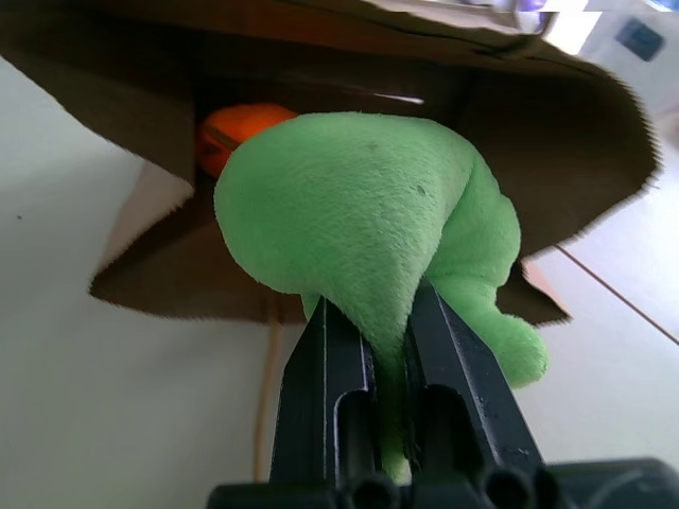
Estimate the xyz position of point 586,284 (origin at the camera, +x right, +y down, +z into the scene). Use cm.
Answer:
(15.9, 1.9, 26.3)

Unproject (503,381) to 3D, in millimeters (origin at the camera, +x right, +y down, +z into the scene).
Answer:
(25, 19, 63)

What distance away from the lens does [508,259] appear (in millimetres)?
123

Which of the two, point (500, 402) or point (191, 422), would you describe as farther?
point (191, 422)

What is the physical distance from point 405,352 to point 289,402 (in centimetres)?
2.0

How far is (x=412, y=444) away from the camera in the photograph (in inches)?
2.62

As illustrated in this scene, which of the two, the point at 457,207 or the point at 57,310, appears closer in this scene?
the point at 457,207

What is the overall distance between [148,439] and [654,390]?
264 mm

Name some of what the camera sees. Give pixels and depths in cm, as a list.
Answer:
- lime-green plush toy [361, 212]: 7.5 cm

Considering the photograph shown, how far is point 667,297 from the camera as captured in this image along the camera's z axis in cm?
27.2

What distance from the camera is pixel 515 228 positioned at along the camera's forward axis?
12.5cm

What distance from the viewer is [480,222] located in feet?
0.37

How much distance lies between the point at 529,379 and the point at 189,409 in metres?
0.14

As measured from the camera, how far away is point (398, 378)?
69mm

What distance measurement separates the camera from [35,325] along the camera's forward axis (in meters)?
0.18

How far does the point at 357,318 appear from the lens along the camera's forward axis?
7.1 cm

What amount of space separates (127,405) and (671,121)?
1.489 feet

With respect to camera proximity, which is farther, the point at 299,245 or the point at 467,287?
the point at 467,287
